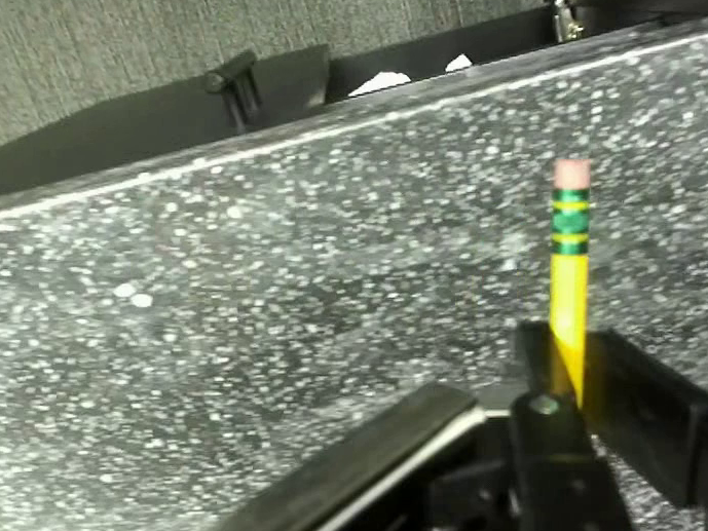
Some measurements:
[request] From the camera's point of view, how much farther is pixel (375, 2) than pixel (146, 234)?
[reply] 78.0 centimeters
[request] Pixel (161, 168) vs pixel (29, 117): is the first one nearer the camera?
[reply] Yes
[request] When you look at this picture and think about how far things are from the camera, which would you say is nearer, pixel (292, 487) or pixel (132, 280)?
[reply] Pixel (292, 487)
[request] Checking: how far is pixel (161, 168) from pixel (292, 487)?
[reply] 19.7 centimeters
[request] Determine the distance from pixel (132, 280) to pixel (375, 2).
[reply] 86.5 centimeters
